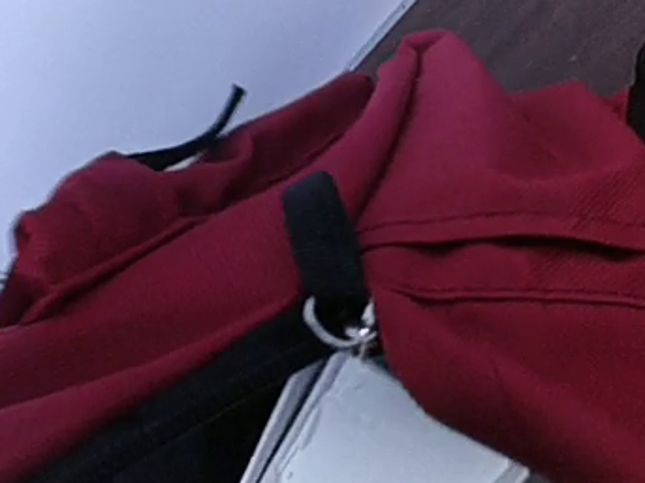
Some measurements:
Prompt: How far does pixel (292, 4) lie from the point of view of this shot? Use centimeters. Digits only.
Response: 46.5

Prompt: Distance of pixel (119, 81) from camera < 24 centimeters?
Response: No.

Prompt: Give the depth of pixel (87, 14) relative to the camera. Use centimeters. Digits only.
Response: 45.7

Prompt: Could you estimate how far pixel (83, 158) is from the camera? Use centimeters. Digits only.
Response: 60.9

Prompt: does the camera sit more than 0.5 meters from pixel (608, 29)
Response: No.

